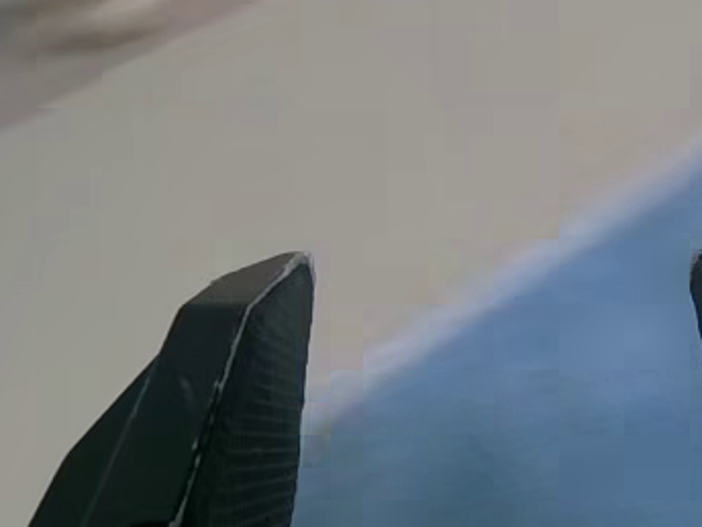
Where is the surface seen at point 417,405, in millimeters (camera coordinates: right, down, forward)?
(16, 34, 197)

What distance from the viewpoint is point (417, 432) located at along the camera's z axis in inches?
7.52

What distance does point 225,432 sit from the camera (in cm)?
7.0

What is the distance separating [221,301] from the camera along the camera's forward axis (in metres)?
0.082

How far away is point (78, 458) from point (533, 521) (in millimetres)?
117

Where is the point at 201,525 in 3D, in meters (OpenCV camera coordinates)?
(-0.011, 0.020, 0.064)

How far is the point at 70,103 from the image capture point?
40.0cm

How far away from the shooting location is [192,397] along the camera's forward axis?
70 millimetres

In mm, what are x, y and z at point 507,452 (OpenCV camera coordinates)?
(35, 42, 178)

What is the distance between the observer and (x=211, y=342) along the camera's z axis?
0.075 meters

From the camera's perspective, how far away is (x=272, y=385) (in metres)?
0.084

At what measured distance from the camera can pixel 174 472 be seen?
0.064 metres

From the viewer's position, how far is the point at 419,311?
8.59 inches
